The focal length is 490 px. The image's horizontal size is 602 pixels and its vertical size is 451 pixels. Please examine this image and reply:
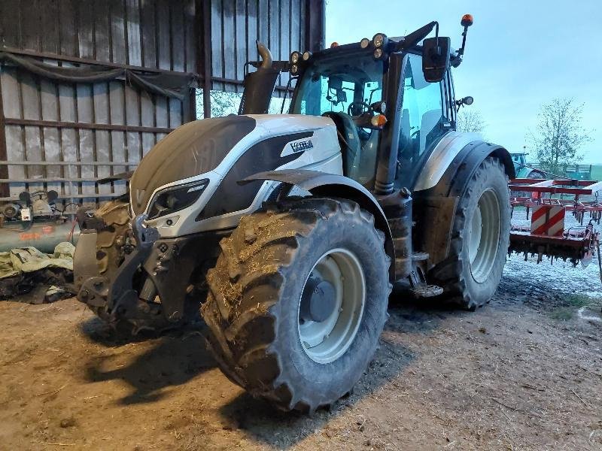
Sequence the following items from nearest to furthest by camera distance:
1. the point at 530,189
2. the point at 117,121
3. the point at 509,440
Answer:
1. the point at 509,440
2. the point at 530,189
3. the point at 117,121

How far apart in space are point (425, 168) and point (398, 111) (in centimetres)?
65

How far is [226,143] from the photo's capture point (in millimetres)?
2779

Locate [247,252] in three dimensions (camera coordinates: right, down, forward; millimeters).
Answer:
(-248, 125, 2305)

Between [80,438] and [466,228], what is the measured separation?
3139 millimetres

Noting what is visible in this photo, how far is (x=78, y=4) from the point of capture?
8023 millimetres

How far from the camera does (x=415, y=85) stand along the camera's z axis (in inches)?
155

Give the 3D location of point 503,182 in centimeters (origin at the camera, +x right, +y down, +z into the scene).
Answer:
(193, -41, 470)

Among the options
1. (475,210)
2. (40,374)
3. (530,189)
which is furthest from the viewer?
(530,189)

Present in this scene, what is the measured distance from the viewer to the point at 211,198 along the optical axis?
2.71m

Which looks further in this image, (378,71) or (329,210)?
(378,71)

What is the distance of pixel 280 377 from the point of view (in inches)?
88.3

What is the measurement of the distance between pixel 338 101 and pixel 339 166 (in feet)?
2.42

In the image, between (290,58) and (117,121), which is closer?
(290,58)

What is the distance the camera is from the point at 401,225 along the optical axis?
139 inches

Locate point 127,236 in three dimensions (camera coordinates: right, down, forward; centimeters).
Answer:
(-92, 6, 261)

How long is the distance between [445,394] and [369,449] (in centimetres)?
76

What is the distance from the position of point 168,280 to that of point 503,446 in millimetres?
1850

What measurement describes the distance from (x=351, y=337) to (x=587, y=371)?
1.63 meters

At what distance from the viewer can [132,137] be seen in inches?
351

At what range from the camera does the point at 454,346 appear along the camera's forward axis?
11.8ft

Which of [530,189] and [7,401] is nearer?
[7,401]

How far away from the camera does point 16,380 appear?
3.05m
